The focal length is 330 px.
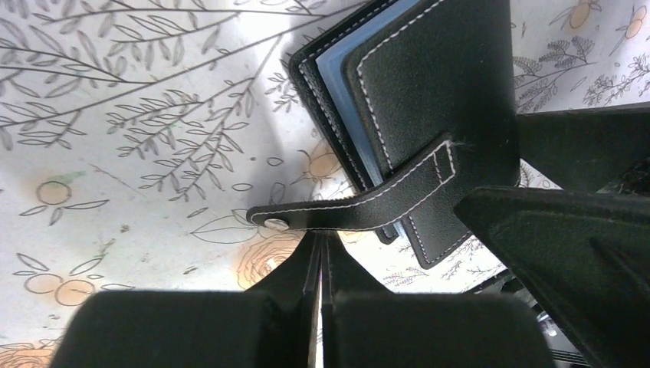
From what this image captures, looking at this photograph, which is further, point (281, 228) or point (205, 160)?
point (281, 228)

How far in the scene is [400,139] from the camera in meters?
0.104

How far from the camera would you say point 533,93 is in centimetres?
16.4

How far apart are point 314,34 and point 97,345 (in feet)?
0.334

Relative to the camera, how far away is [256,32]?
10.0 centimetres

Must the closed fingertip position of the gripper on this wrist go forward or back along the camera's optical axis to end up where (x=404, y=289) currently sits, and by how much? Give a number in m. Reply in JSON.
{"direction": "forward", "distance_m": 0.057}

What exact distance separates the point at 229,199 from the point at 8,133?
64mm

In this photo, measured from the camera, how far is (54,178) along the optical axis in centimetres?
9.8

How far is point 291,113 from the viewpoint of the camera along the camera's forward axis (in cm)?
11.8

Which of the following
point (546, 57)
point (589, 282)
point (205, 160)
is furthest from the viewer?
point (546, 57)

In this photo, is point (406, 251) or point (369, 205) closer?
point (369, 205)

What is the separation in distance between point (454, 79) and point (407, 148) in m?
0.027

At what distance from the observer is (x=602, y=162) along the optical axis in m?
0.145

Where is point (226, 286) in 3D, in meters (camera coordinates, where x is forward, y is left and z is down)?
(0.146, 0.045, 0.044)

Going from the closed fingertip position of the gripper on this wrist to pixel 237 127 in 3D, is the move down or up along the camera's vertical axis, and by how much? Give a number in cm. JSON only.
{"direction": "up", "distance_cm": 3.9}

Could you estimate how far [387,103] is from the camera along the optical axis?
97mm

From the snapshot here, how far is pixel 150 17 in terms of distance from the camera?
0.088 metres

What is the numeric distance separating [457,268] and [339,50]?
0.178 m

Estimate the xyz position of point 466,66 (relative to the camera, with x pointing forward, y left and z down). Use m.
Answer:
(0.108, -0.046, -0.040)

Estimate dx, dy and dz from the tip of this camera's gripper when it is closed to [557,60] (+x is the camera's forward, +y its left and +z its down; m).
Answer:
(0.010, -0.115, -0.081)

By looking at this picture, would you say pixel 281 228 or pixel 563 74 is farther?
pixel 563 74

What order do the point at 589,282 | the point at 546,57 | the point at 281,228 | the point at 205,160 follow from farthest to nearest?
the point at 546,57, the point at 281,228, the point at 205,160, the point at 589,282

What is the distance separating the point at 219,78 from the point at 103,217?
0.199 ft

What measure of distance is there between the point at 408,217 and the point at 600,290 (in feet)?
0.190

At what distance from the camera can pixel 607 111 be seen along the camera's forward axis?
13.7 cm

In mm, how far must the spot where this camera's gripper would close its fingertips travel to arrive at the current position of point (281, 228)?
22

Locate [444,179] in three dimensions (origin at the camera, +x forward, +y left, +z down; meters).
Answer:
(0.120, -0.043, -0.003)
